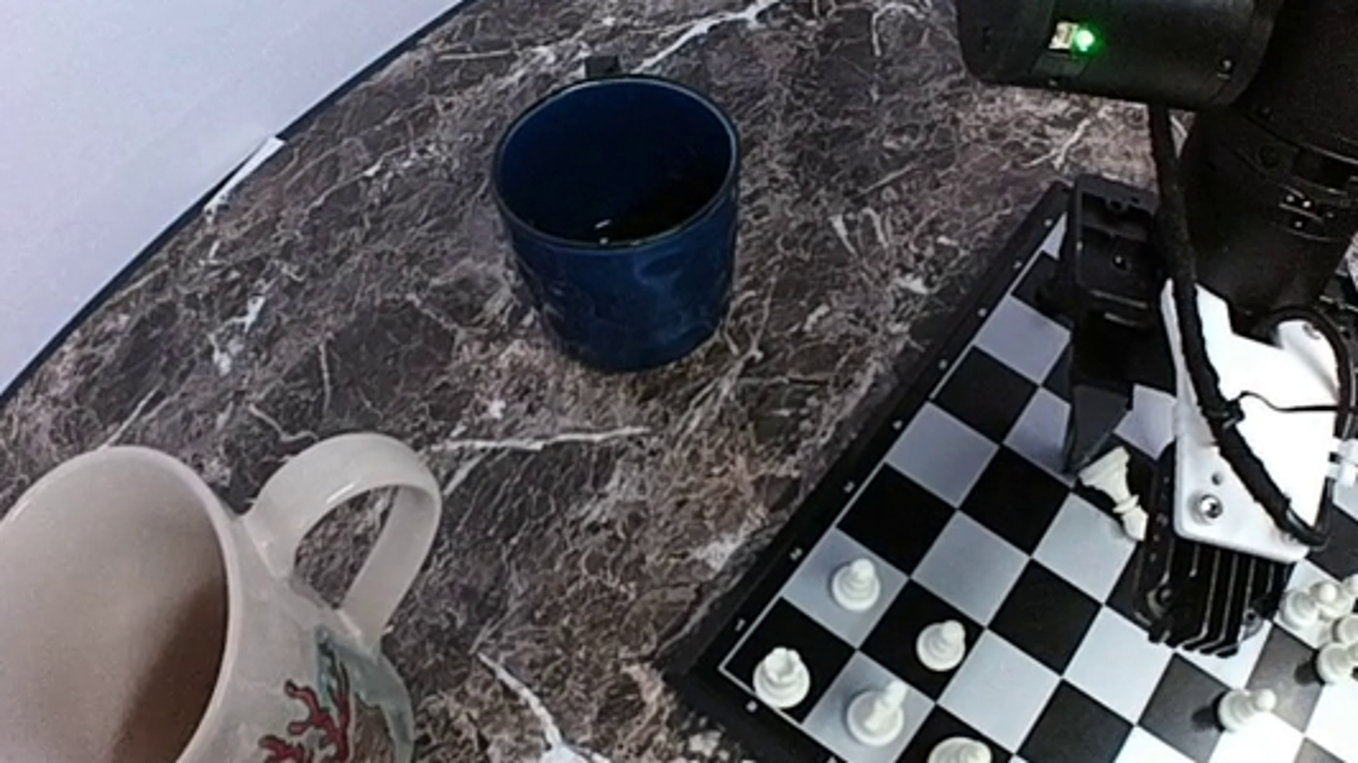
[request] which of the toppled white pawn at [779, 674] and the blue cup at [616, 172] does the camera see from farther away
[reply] the blue cup
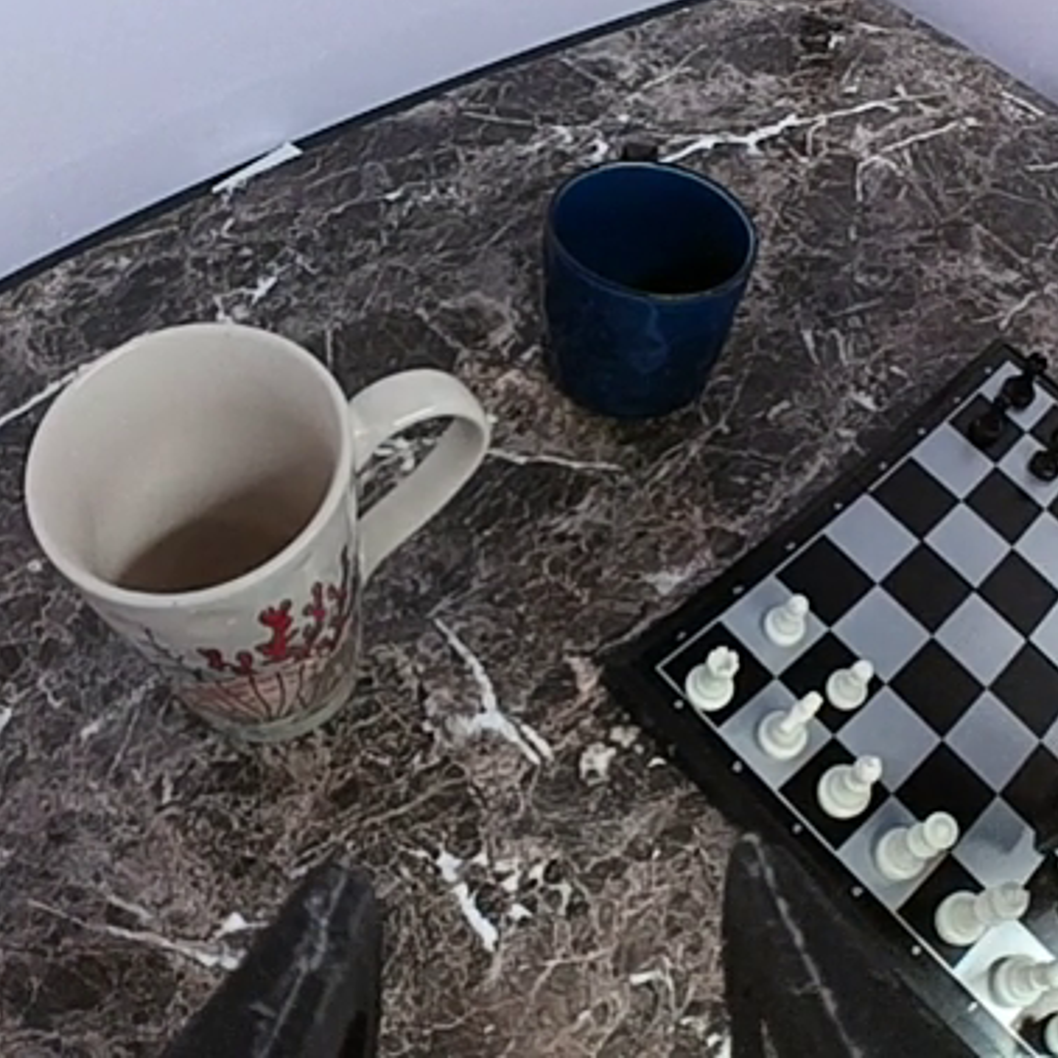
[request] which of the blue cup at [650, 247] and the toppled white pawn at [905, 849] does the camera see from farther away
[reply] the blue cup
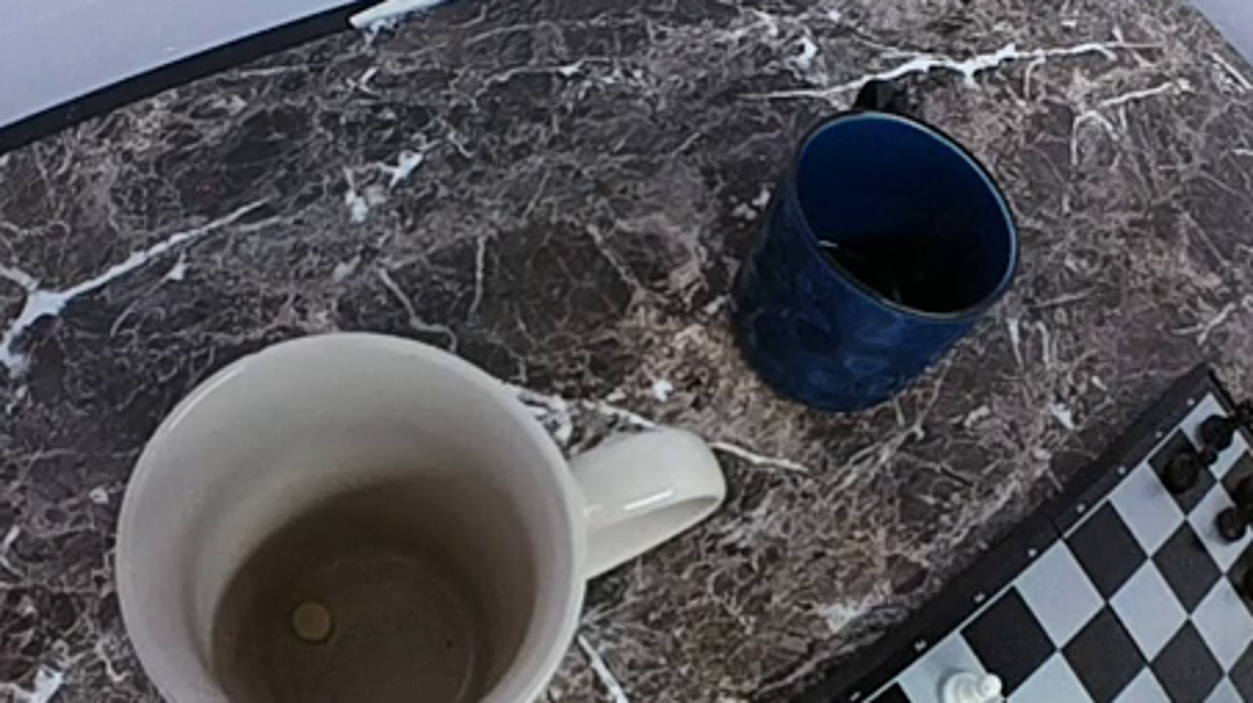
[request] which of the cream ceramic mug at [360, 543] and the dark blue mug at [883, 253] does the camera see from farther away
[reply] the dark blue mug
